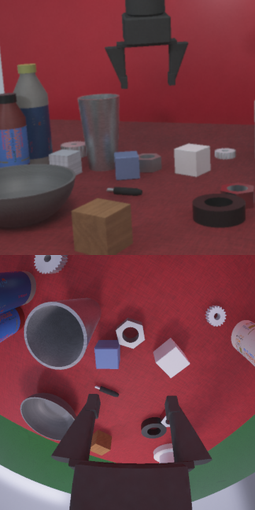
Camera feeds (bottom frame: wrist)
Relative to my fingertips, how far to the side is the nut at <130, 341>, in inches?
Left by 0.2 in
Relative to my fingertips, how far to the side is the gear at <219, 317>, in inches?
Right by 5.3 in
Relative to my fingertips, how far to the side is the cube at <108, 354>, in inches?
Left by 1.5 in
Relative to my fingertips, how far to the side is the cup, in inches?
Left by 3.7 in
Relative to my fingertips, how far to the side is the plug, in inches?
Left by 2.0 in
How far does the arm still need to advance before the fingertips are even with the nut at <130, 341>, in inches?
Roughly 4.7 in
